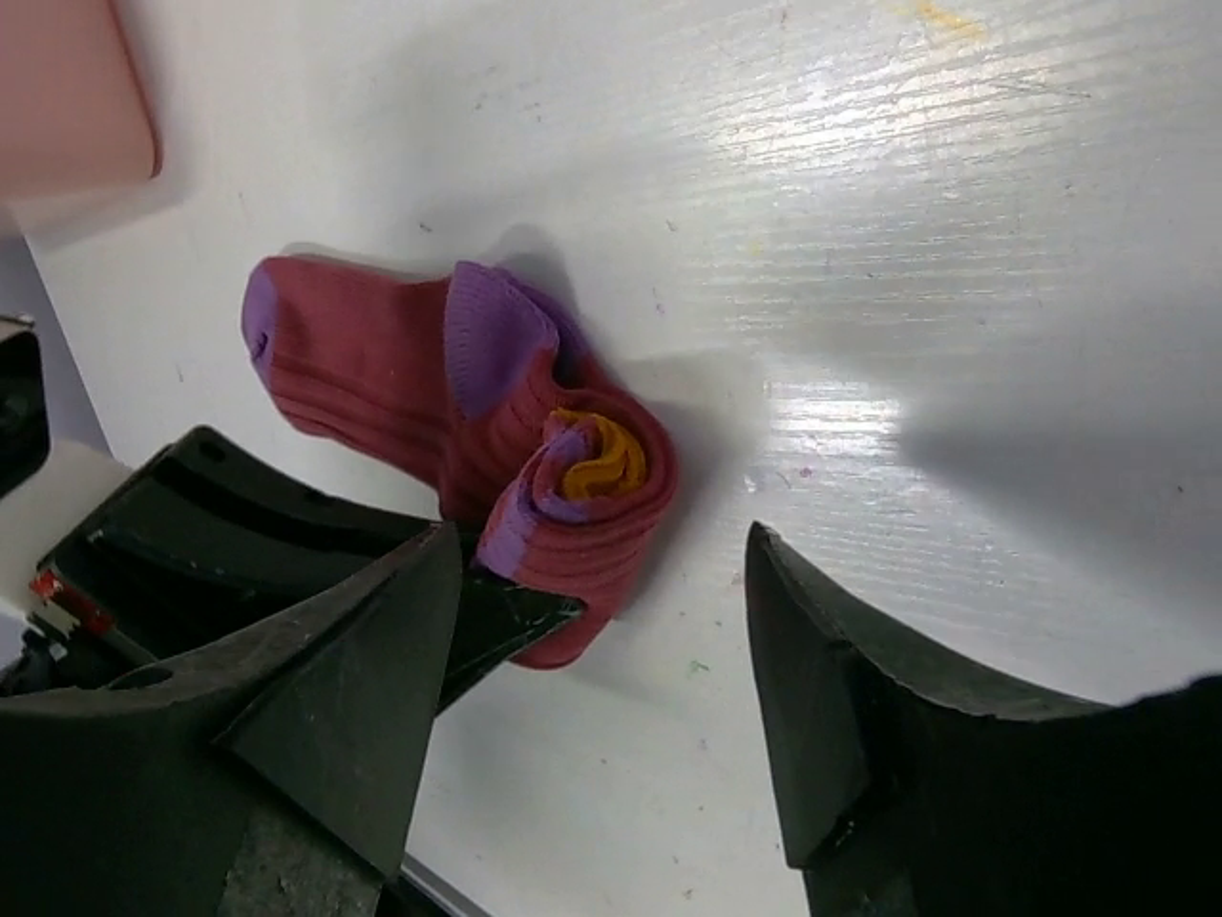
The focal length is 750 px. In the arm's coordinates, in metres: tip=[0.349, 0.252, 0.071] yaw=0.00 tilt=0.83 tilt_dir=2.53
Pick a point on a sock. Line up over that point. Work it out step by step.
Sock: at (455, 377)
Spot straight below the gripper: (758, 456)
Gap right in the picture ~ -0.097 m
Gap up in the picture ~ 0.003 m
Picture right, in the arm's axes = (cos(yaw), sin(yaw)) = (cos(0.00), sin(0.00)) = (1.000, 0.000)
Picture up, in the arm's axes = (-sin(yaw), cos(yaw)) = (0.000, 1.000)
Move = gap right * picture right + gap up * picture up = -0.097 * (1.000, 0.000) + 0.003 * (0.000, 1.000) = (-0.097, 0.003) m
New position = tip + move = (0.349, 0.252) + (-0.097, 0.003) = (0.252, 0.255) m
Length of the move = sqrt((-0.097)**2 + 0.003**2) = 0.097 m
Already lined up (within 0.02 m)? 0.097 >= 0.02, so no
